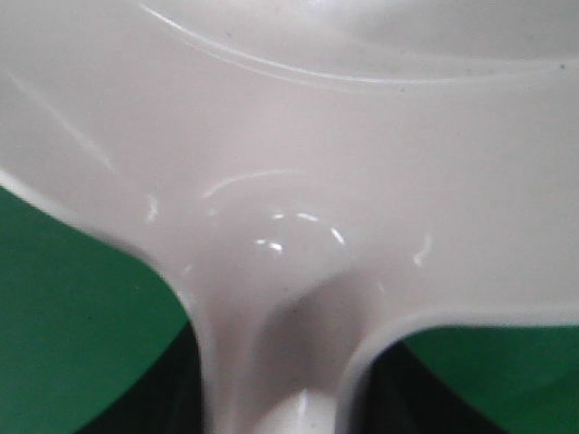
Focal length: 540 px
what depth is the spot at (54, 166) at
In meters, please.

approx. 0.11m

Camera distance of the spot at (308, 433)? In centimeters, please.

approx. 10cm

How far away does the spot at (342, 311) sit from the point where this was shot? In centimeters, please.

approx. 11cm

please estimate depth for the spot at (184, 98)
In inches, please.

approx. 5in

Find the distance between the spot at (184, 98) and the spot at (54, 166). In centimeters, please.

approx. 3cm

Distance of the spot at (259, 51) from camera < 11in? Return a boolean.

true

